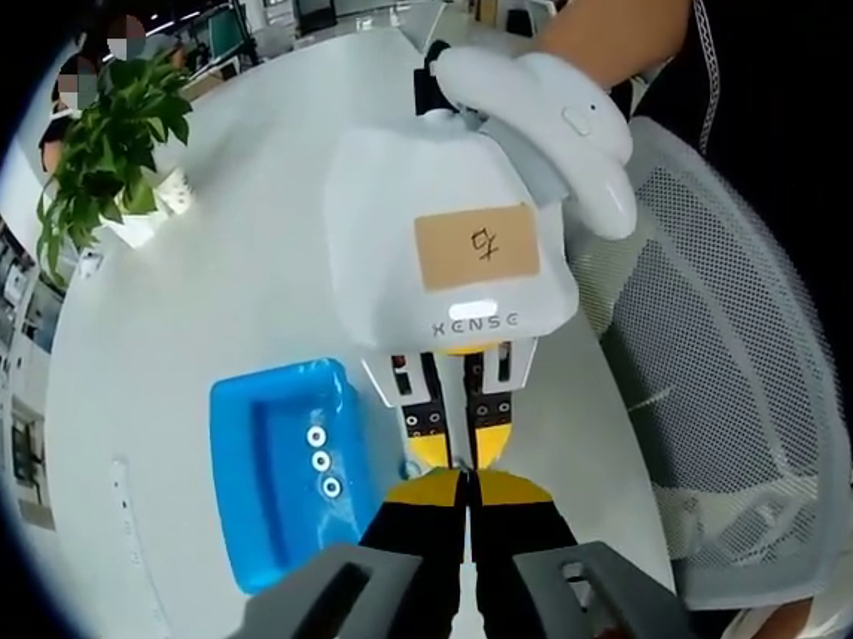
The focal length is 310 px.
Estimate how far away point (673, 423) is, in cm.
22.7
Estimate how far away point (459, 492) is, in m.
0.096
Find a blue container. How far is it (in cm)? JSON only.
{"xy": [289, 499], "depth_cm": 19.6}
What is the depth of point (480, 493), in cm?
9.1
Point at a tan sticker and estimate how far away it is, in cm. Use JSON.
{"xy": [481, 245], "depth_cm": 6.5}
